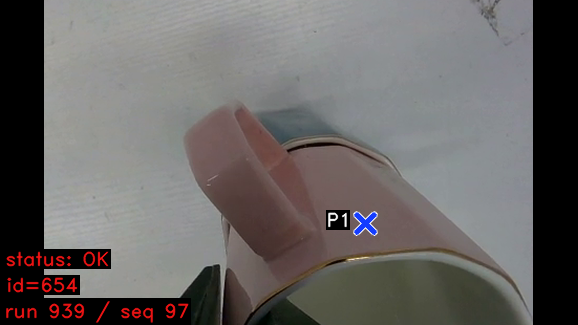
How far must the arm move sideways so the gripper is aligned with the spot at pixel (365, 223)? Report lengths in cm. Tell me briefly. Estimate: 3.5 centimetres right.
